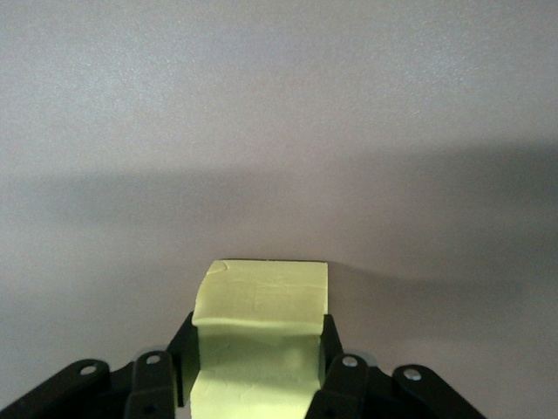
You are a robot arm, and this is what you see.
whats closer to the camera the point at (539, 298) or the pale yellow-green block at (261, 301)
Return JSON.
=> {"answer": "pale yellow-green block at (261, 301)"}
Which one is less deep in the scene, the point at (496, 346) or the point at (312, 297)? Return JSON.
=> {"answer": "point at (312, 297)"}
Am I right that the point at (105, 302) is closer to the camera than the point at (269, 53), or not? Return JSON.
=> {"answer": false}
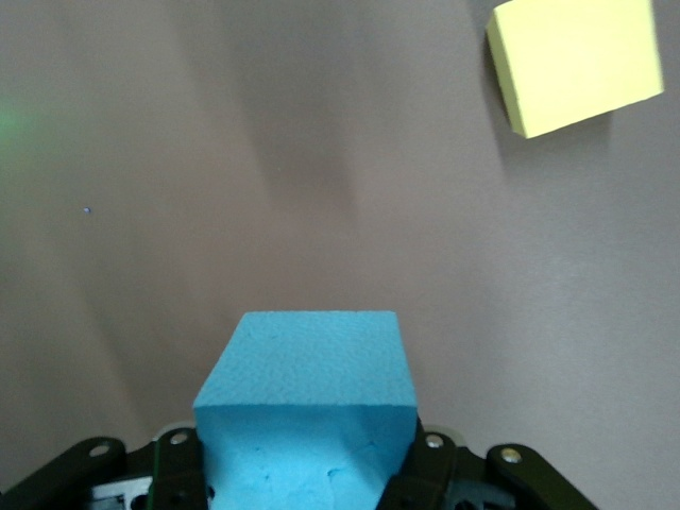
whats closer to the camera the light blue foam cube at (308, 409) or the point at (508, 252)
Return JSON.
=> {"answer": "light blue foam cube at (308, 409)"}
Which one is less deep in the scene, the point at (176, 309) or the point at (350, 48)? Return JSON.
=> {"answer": "point at (350, 48)"}
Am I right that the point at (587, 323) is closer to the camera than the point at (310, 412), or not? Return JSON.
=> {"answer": false}
